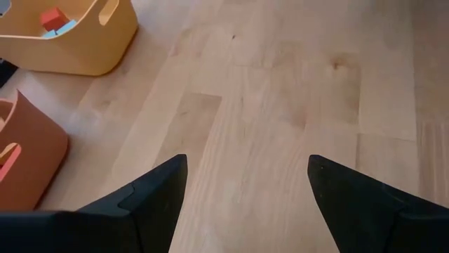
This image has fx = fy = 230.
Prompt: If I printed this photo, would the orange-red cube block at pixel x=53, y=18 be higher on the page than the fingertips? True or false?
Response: true

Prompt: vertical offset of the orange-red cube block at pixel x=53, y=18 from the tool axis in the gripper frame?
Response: up by 9.6 centimeters

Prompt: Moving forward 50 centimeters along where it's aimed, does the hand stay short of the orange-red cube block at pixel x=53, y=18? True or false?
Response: false

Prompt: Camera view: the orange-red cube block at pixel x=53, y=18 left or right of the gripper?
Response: left

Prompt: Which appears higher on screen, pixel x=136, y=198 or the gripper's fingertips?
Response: the gripper's fingertips

